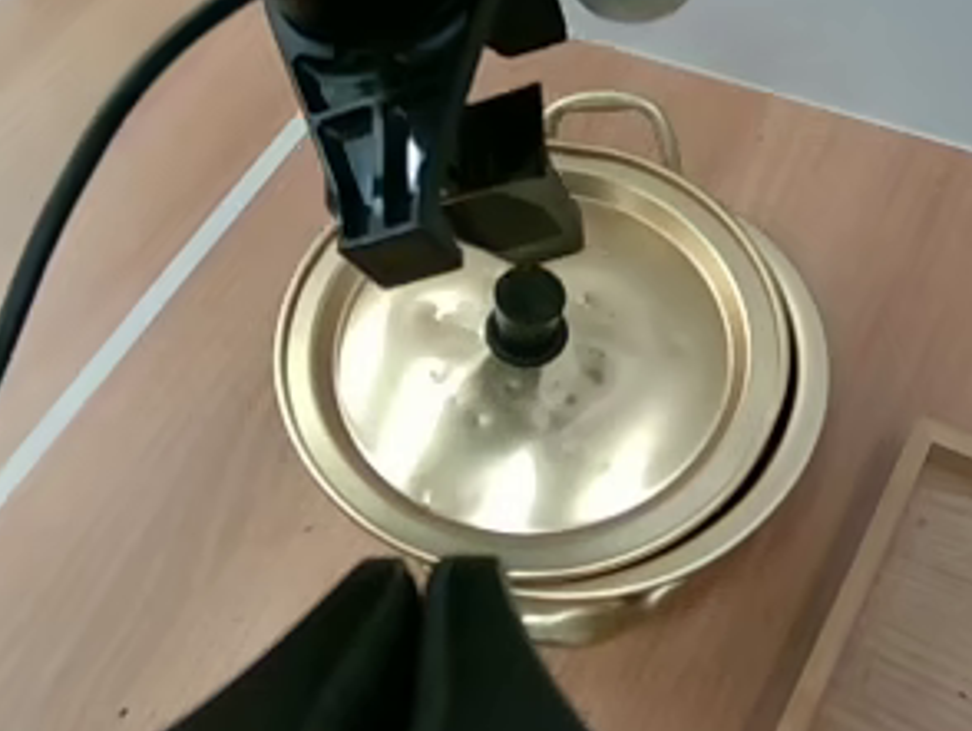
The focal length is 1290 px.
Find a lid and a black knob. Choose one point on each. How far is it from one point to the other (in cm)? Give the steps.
Lid: at (471, 431), depth ≈ 41.4 cm
Black knob: at (530, 332), depth ≈ 40.4 cm
Gap across the image ≈ 3.8 cm
Depth gap = 41.4 − 40.4 = 1.0 cm
Distance = √(gap across the image² + depth gap²) = √(3.8² + 1.0²) = 3.9 cm
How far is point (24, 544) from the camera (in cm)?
49.2
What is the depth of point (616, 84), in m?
0.603
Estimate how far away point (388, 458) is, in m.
0.415
